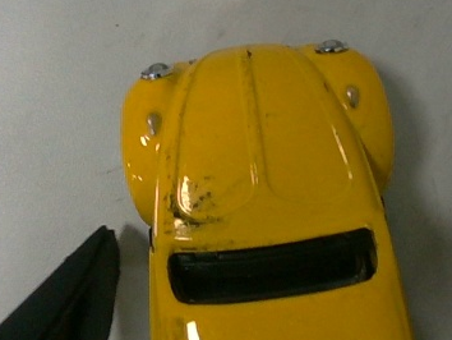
Query: fingers -> the beetle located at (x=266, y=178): lateral, vertical, depth in cm? Reply in plain English.
Result: 0.2 cm left, 2.0 cm up and 0.9 cm back in the gripper frame.
